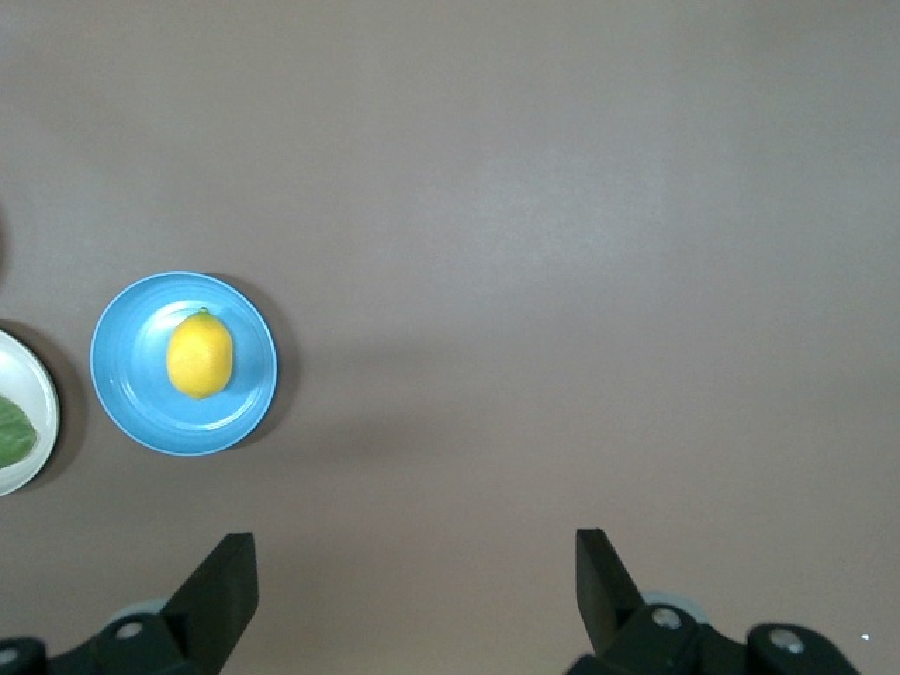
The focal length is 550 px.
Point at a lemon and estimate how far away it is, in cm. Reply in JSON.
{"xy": [198, 355], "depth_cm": 53.3}
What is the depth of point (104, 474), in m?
0.61
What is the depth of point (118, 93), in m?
0.57
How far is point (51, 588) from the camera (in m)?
0.63
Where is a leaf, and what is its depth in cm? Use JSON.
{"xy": [17, 432], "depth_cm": 59.0}
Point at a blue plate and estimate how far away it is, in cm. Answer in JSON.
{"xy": [173, 422], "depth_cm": 59.2}
